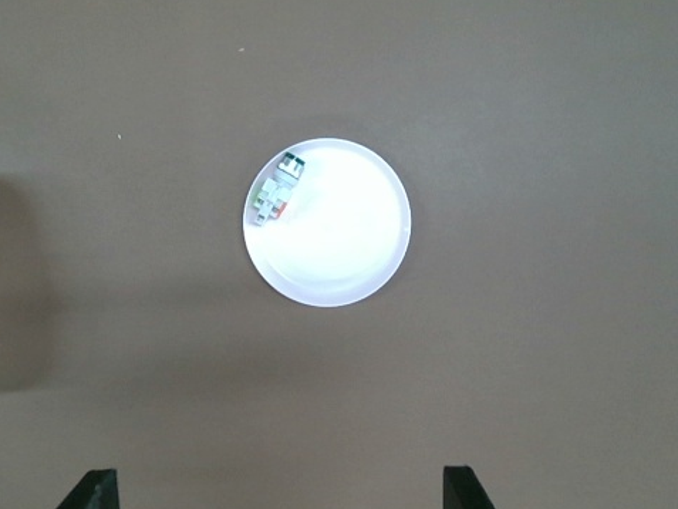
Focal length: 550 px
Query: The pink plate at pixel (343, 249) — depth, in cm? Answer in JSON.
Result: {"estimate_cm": 62.5}
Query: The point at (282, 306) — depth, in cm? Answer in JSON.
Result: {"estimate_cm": 63.1}
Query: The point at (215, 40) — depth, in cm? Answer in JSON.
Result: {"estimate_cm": 60.7}
